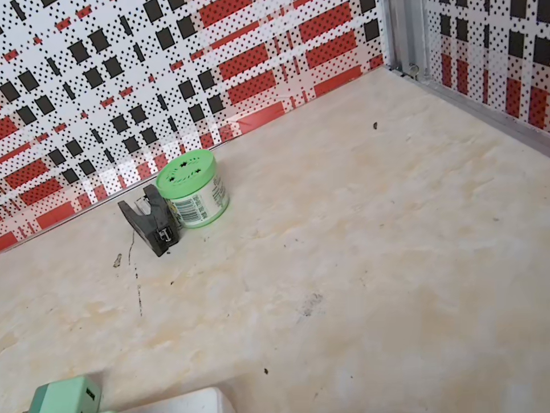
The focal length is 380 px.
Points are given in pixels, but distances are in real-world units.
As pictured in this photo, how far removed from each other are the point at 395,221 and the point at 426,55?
0.324m

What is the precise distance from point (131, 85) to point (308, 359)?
0.436 m

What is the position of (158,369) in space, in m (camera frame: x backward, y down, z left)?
(-0.275, 0.118, 0.090)

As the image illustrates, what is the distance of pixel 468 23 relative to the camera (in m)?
0.478

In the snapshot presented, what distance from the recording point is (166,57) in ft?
1.718

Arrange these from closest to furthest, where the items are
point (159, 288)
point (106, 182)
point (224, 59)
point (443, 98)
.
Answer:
point (159, 288) < point (443, 98) < point (224, 59) < point (106, 182)

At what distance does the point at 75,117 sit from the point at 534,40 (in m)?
0.527

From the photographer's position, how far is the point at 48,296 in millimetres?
393

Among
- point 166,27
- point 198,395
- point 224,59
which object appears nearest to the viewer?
point 198,395

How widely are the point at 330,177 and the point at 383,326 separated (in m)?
0.172

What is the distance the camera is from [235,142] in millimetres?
528

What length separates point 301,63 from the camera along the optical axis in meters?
0.566

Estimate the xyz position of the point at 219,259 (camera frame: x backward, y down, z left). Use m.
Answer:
(-0.353, 0.047, 0.053)

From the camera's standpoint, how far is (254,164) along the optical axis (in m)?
0.463

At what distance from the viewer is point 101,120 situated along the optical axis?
538 millimetres

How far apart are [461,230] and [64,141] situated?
1.686 ft

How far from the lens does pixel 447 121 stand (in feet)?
1.331

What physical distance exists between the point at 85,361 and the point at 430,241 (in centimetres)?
29.3

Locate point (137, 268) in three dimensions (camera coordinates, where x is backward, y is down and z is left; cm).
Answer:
(-38.3, 6.1, 14.6)

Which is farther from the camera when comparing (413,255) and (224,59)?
(224,59)

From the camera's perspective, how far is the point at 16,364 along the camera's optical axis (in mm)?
325

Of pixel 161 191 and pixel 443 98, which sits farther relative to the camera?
pixel 443 98

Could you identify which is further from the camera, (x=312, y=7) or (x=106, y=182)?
(x=106, y=182)
